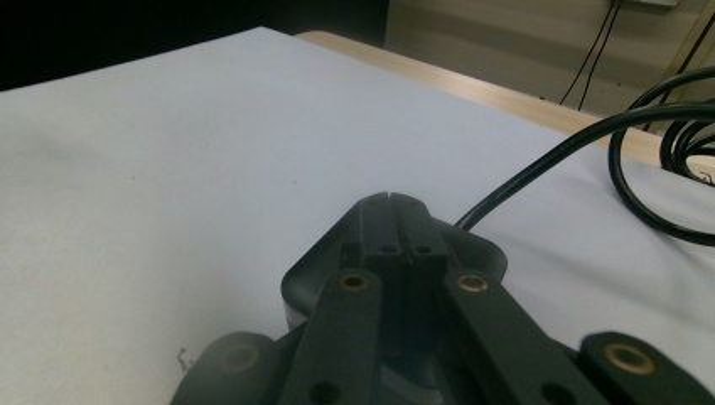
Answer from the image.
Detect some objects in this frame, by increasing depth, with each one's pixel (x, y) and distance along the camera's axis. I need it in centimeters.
1. black cable: [695, 112], 14.0 cm
2. white paper sheet: [150, 210], 22.3 cm
3. black cable: [680, 140], 27.5 cm

